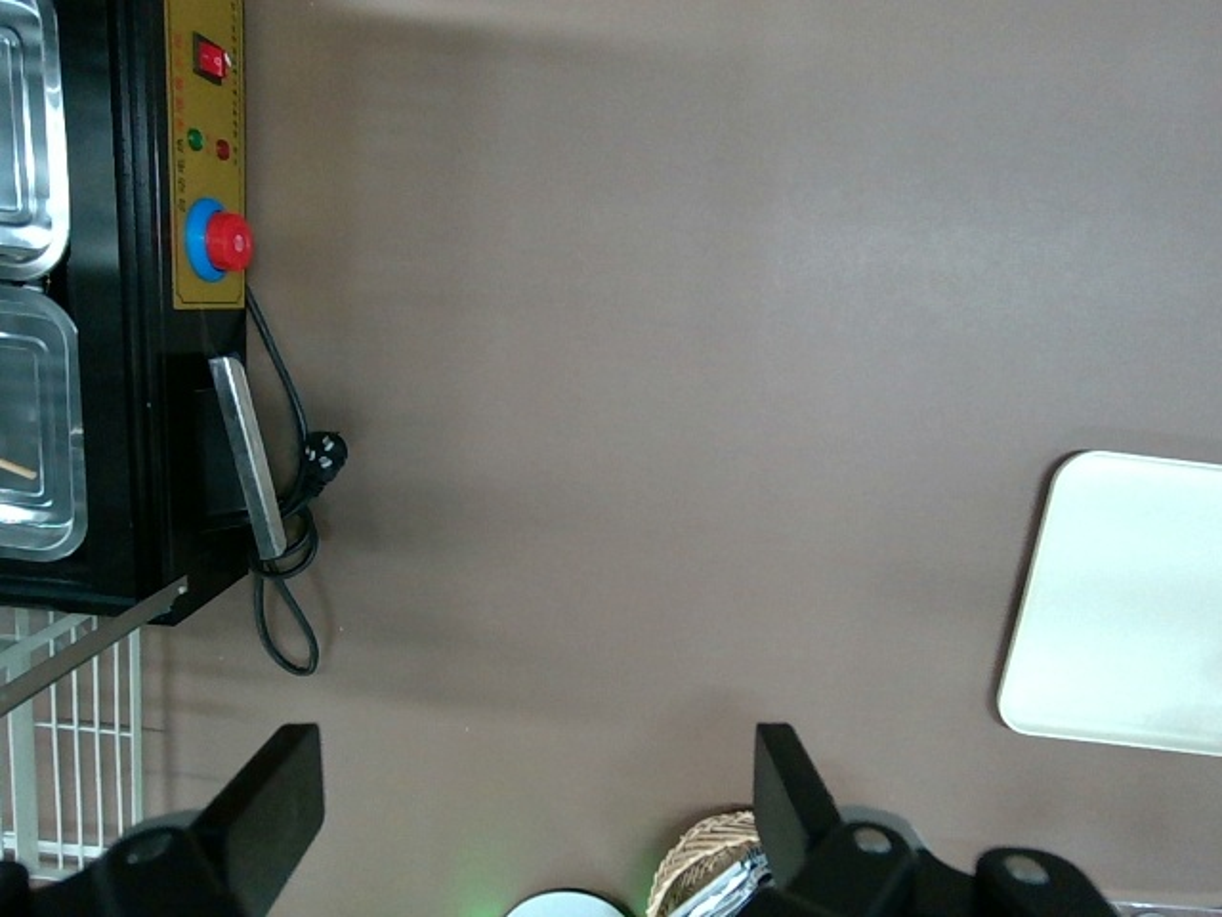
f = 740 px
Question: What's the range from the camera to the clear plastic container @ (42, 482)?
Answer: roughly 46.5 cm

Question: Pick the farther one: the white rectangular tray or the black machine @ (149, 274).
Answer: the white rectangular tray

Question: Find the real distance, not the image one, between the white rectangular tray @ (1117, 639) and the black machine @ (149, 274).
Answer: roughly 78.4 cm

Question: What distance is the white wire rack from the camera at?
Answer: roughly 67.9 cm

